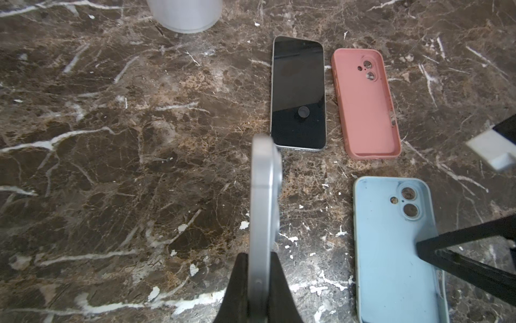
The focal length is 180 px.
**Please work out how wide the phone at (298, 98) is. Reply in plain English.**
Probably around 2.8 inches.

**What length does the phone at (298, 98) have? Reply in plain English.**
5.9 inches, roughly.

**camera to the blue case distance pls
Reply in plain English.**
It's about 8.0 inches away.

